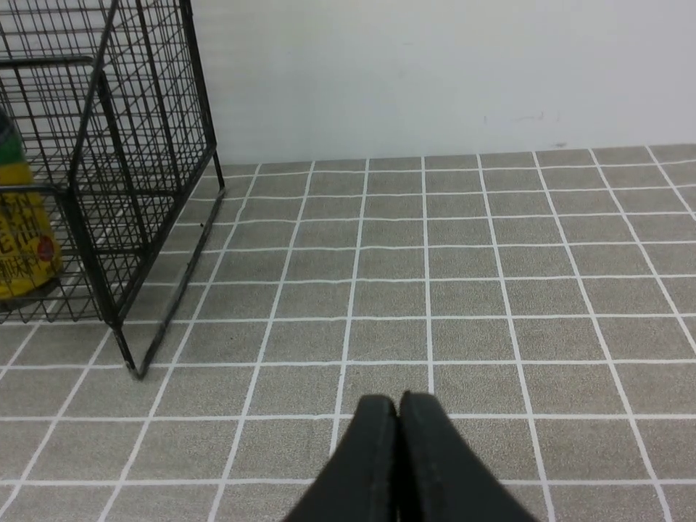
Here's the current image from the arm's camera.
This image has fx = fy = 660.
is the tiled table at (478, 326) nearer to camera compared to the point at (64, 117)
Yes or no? yes
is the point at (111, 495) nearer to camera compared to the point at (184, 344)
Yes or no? yes
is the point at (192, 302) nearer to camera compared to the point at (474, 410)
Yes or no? no
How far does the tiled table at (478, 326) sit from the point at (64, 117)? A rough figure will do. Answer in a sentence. Taking depth into account, the point at (64, 117) and the tiled table at (478, 326) are 41 cm apart.
